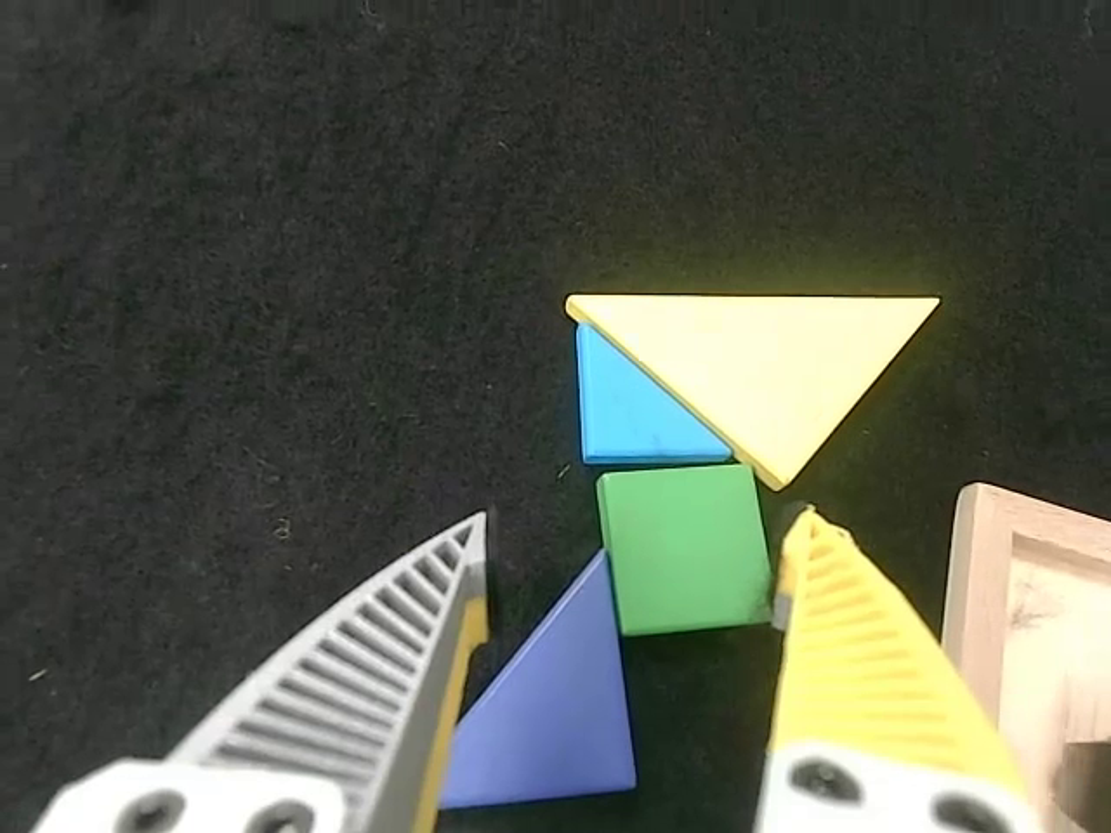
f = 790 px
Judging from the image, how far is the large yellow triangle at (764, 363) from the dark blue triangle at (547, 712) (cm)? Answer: 9.5
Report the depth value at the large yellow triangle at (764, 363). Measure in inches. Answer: 7.6
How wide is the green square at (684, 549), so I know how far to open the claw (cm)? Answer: 3.5
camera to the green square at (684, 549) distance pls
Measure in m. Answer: 0.173
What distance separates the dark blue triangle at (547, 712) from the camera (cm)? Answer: 15.8
